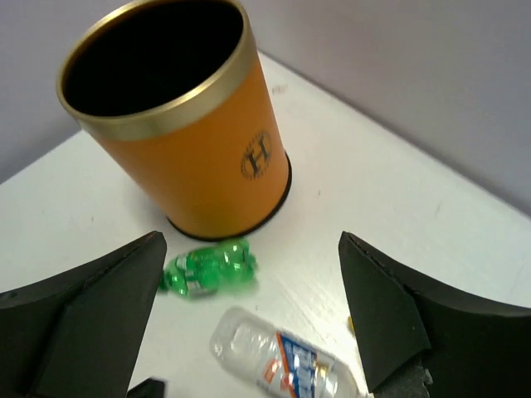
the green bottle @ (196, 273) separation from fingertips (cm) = 31
